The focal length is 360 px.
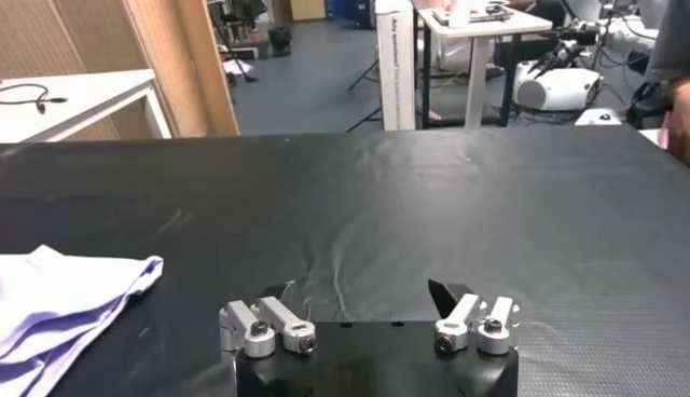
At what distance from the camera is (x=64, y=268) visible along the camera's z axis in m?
0.349

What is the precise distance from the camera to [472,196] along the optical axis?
0.413m

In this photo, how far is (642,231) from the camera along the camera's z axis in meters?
0.340

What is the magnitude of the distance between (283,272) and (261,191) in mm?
157

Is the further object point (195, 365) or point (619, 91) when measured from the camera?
point (619, 91)

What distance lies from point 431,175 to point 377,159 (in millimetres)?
86

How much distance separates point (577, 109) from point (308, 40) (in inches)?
167.03

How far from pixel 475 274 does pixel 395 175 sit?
188 mm

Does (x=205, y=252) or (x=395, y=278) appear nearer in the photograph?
(x=395, y=278)

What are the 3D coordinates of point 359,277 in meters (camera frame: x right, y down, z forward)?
(0.012, 0.067, 0.328)

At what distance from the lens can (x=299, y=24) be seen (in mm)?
6871

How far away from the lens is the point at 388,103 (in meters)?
1.248

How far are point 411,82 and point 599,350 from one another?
1089 mm

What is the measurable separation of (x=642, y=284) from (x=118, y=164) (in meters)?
0.698

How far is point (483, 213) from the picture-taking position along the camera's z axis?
38.7 centimetres

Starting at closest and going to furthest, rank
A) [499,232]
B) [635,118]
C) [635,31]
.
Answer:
[499,232], [635,31], [635,118]

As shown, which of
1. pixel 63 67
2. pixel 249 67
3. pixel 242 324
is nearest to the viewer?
pixel 242 324

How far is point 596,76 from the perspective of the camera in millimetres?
2337

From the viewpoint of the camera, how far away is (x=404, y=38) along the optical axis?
112.8 cm

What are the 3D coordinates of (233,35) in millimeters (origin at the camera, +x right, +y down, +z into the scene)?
(-1720, -2569, 5344)

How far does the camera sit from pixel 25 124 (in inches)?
32.67

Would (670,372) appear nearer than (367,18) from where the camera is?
Yes

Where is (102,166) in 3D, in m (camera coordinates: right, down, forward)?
(-0.401, -0.063, 0.578)
